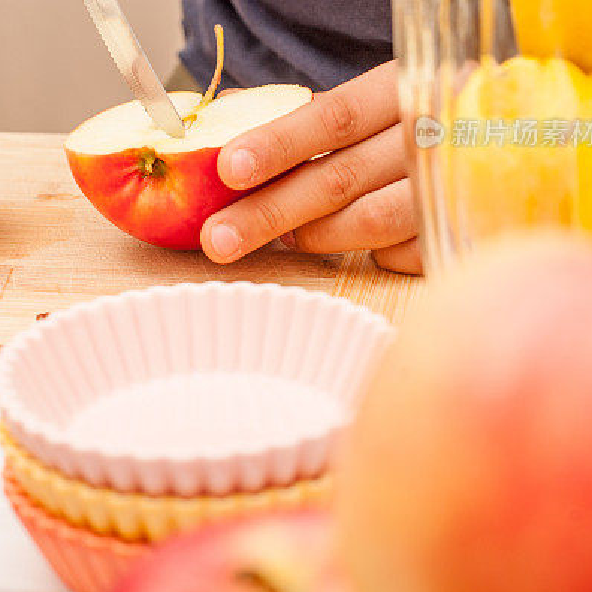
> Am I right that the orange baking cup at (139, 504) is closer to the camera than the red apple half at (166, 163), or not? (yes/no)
yes
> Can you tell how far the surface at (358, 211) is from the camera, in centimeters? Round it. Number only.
63
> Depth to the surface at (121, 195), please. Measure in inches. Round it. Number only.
25
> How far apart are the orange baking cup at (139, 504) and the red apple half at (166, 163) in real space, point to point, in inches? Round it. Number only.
10
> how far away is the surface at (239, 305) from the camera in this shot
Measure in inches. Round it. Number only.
19
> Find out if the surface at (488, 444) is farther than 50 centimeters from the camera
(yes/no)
no
